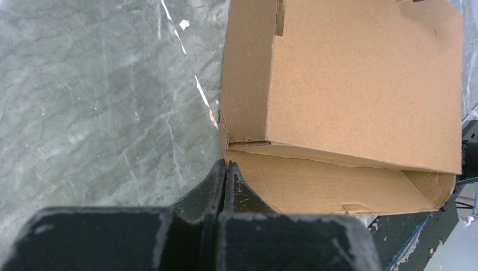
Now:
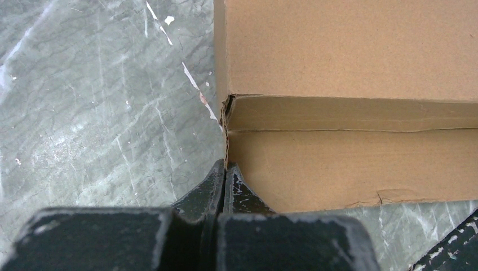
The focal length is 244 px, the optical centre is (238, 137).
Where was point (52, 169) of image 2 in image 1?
[44, 186]
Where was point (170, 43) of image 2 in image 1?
[184, 51]
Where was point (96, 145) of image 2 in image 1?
[100, 160]
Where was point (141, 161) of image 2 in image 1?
[149, 178]
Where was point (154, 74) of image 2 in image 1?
[166, 85]
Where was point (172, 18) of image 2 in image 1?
[187, 23]
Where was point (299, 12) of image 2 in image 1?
[327, 71]
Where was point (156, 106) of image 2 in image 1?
[167, 120]
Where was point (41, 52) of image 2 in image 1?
[22, 32]
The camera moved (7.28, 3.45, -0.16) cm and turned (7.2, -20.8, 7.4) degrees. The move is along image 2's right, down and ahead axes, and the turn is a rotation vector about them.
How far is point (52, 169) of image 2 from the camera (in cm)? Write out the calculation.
Match in image 1: (44, 186)
Lens distortion: small
Without the rotation = (44, 186) rotated by (-7.2, 20.8, -7.4) degrees = (164, 223)
Shift in x = 164 - 52 = 112 px
Pixels from centre = 164 - 238 = -74 px
Depth = (focal length · move right - pixels from centre · move ahead) / shift = (244 · 7.28 - (-74) · (-0.16)) / 112 = (1776.32 - 11.84) / 112 = 1764.48 / 112 = 15.8 cm
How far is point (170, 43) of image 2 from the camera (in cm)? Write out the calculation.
Match in image 1: (184, 51)
Lens distortion: small
Without the rotation = (184, 51) rotated by (-7.2, 20.8, -7.4) degrees = (266, 87)
Shift in x = 266 - 170 = 96 px
Pixels from centre = 266 - 238 = 28 px
Depth = (focal length · move right - pixels from centre · move ahead) / shift = (244 · 7.28 - 28 · (-0.16)) / 96 = (1776.32 - (-4.48)) / 96 = 1780.8 / 96 = 18.6 cm
